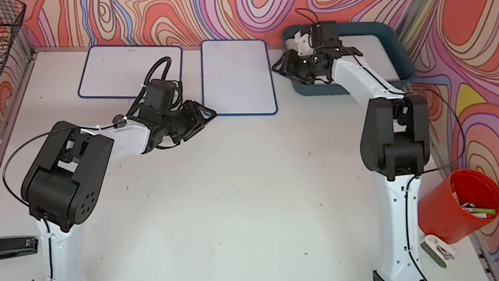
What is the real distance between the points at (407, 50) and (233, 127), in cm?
62.1
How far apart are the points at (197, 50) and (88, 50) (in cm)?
34.8
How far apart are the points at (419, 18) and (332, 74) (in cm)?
52.3
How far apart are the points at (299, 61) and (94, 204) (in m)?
0.624
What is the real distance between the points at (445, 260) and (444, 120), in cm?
38.2
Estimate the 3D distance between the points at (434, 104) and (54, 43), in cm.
115.2
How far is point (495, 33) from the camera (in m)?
0.848
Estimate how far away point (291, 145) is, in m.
1.014
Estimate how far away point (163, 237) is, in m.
0.867
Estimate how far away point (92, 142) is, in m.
0.550
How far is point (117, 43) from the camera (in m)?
1.247
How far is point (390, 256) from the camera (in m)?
0.659
